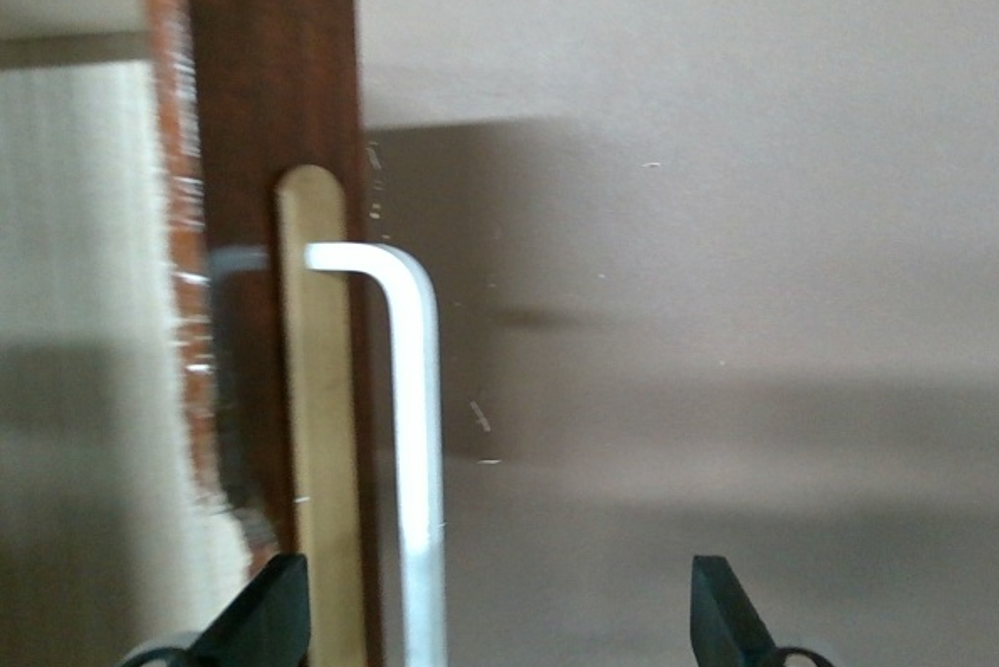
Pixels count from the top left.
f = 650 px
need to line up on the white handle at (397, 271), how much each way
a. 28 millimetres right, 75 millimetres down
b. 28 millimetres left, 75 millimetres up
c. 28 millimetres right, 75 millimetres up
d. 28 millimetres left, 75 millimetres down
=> b
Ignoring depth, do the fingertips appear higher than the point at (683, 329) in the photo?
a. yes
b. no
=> b
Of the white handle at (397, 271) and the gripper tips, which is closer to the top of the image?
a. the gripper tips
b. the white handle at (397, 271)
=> b
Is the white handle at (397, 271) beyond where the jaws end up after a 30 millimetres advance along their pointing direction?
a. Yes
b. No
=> b
